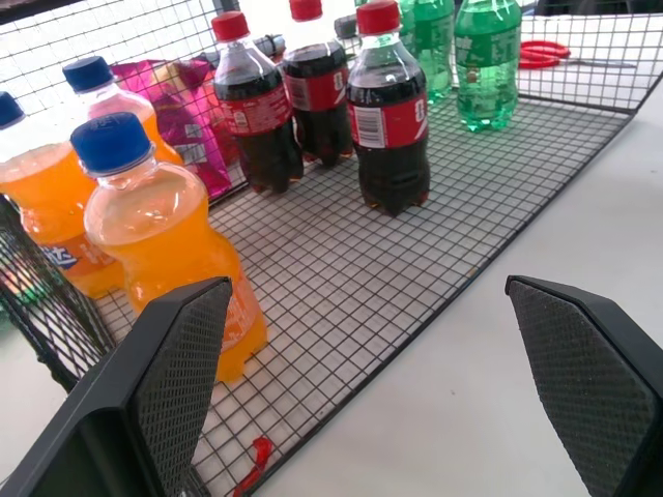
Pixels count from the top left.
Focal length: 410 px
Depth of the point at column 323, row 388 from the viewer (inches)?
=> It's roughly 9.2 in from the lens.
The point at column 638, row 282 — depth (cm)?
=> Its depth is about 24.8 cm.
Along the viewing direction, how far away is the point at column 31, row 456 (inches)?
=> I'd estimate 2.0 in.
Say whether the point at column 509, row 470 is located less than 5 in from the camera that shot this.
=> No
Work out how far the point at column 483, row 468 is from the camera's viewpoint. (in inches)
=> Roughly 7.3 in.
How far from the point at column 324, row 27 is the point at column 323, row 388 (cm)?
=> roughly 30.2 cm
